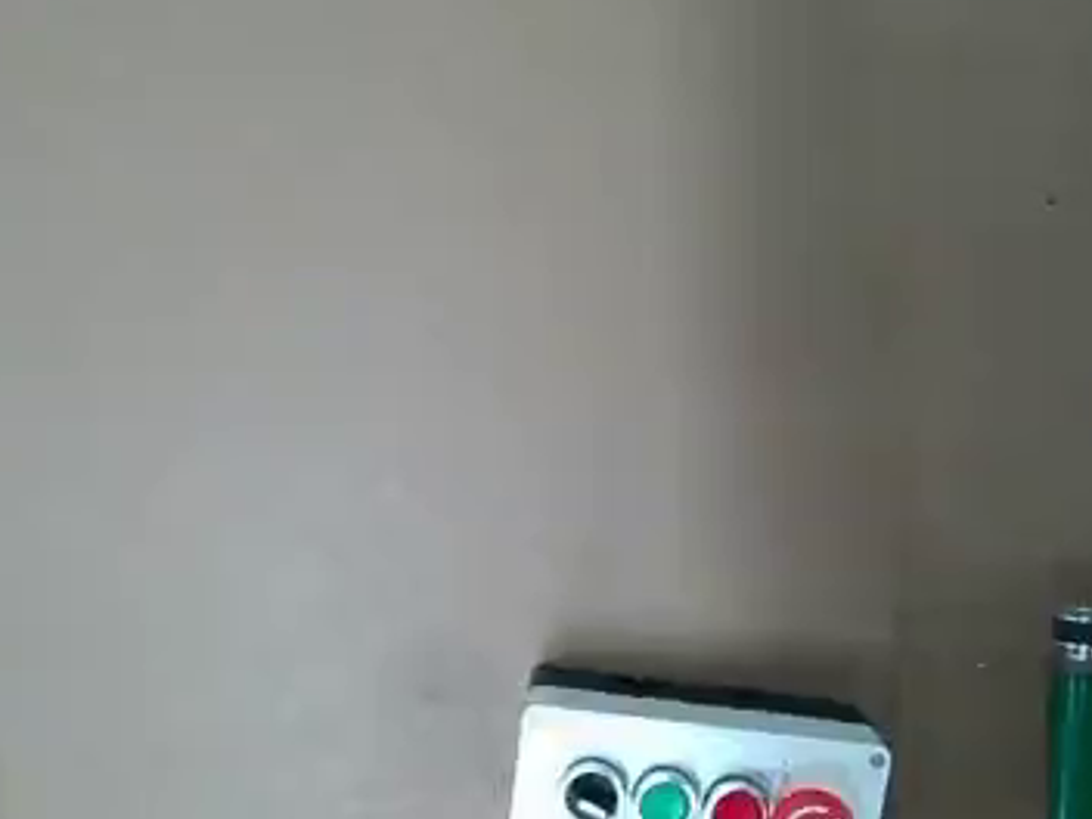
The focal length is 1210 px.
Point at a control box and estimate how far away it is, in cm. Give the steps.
Location: (643, 774)
Opposite edges: (520, 756), (883, 802)
Span in pixels = √((883 − 520)² + (802 − 756)²) = 366 px
Actual span ≈ 16.8 cm
Depth = focal length × actual span ÷ span in pixels = 1210 × 16.8 ÷ 366 = 55.5 cm
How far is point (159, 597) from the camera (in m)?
0.602
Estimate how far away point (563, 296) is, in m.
0.578
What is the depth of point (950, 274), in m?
0.578
